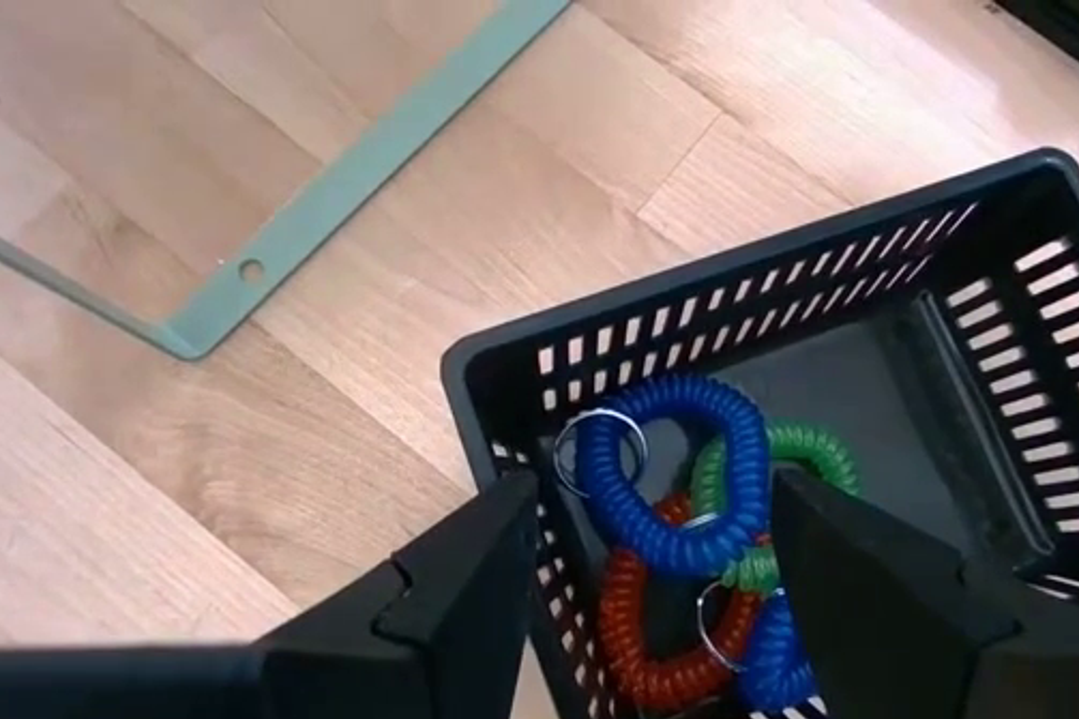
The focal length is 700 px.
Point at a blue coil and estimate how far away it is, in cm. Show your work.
Position in the image: (775, 679)
Opposite edges: (756, 620), (784, 706)
Span in the image = √((784 - 756)² + (706 - 620)²) = 90 px
True span ≈ 2.0 cm
Depth = focal length · true span / span in the image = 700 · 2.0 / 90 = 15.6 cm
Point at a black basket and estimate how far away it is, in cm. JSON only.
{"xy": [936, 325], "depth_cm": 20.6}
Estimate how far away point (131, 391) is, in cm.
18.2
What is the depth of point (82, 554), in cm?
17.2
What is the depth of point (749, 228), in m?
0.21
